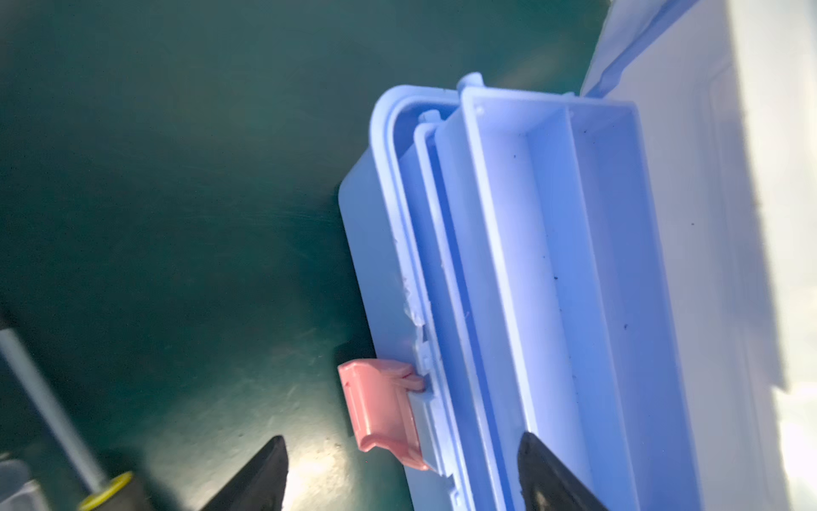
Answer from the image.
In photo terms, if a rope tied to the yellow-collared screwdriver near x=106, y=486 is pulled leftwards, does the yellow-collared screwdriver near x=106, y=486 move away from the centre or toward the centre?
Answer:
Away from the centre
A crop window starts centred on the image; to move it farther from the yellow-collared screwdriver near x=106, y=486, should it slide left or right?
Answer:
Right
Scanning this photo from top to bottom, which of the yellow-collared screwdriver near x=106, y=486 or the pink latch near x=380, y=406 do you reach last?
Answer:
The yellow-collared screwdriver
